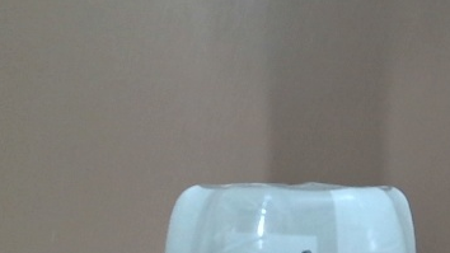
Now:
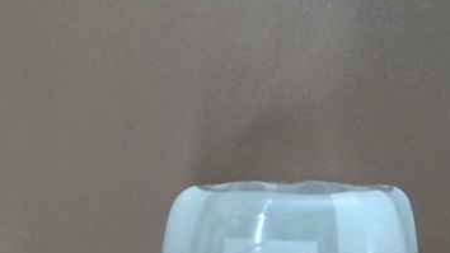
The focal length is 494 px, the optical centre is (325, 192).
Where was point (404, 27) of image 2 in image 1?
hidden
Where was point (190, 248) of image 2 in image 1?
moved
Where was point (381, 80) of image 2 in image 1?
out of view
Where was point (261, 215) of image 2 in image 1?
moved
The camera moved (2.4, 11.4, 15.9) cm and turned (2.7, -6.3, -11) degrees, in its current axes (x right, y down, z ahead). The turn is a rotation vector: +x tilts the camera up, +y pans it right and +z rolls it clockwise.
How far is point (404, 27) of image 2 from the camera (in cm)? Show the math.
Match in image 1: hidden, so can't triangulate
Estimated depth ≈ 17.4 cm
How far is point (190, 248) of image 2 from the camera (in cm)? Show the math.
Match in image 1: it moved, so can't triangulate
Estimated depth ≈ 11.8 cm
